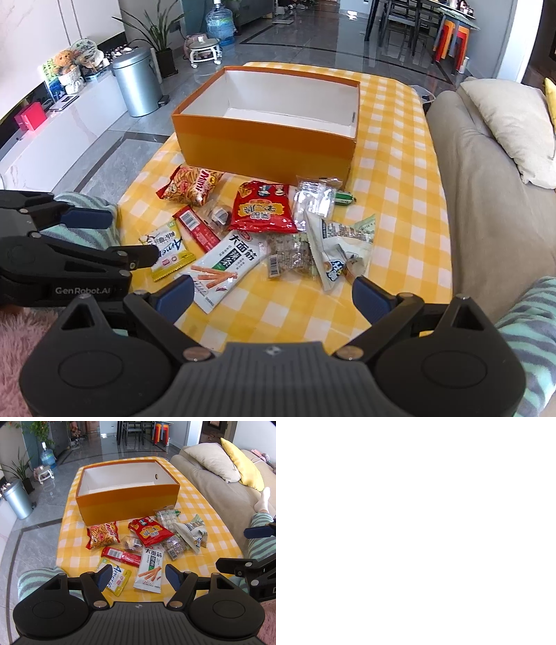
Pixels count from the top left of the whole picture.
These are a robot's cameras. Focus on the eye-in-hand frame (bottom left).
### What's the extra depth of the orange box at (127, 502) beyond the yellow-edged wafer packet at (117, 581)? Round it. Don't use digits.
Three inches.

### Quick one: depth of the red bar at (120, 556)? Round it. Don't use digits.
Twelve inches.

### Tell me the distance from the viewpoint to the red bag at (150, 531). Round it. Don't use digits.
Thirteen inches.

### i need the depth for the white-and-green crumpled bag at (191, 533)
Round it. Don't use digits.
Twelve inches.

### How far are the spot at pixel (158, 521) and the red bar at (120, 556) from each other? Round it. Don't use digits.
Six inches.

### How far away from the viewer does the table at (203, 559) sit? Round it. Don't use digits.
Thirteen inches.

